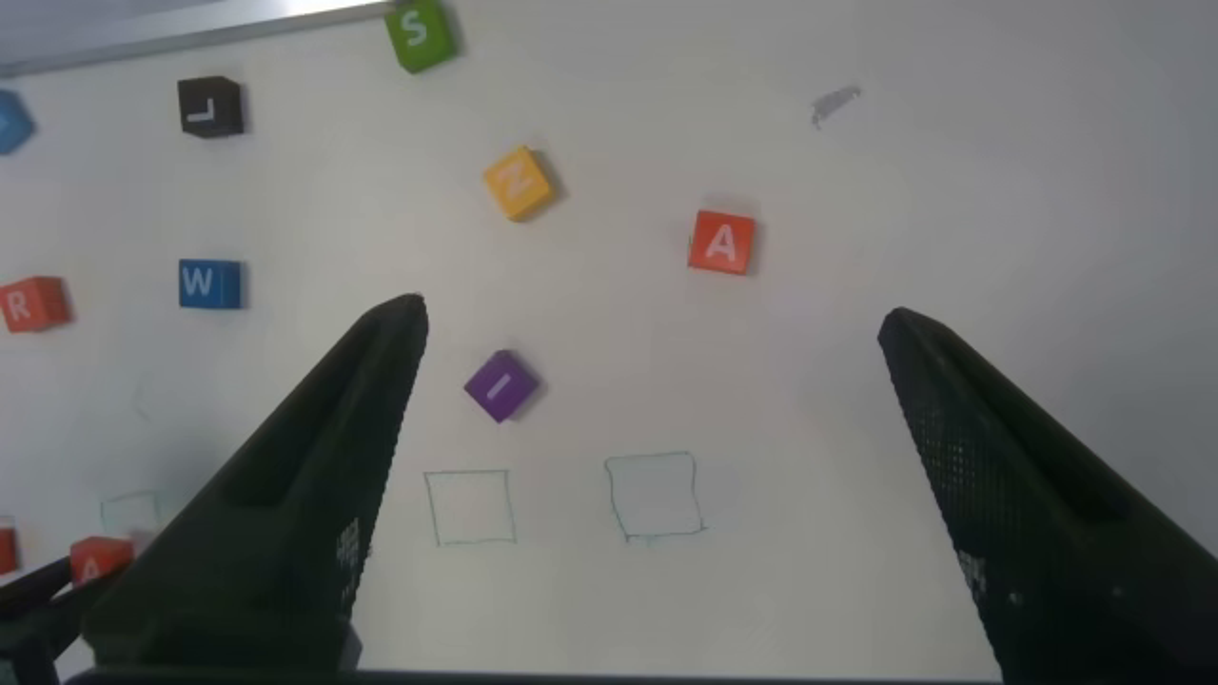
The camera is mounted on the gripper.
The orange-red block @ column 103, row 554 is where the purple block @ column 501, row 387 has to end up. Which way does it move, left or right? left
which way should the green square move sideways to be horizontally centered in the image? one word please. right
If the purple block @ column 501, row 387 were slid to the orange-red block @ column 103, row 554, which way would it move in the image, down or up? down
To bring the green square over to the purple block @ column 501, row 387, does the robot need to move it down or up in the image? down
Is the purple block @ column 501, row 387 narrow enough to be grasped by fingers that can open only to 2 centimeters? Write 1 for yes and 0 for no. 0
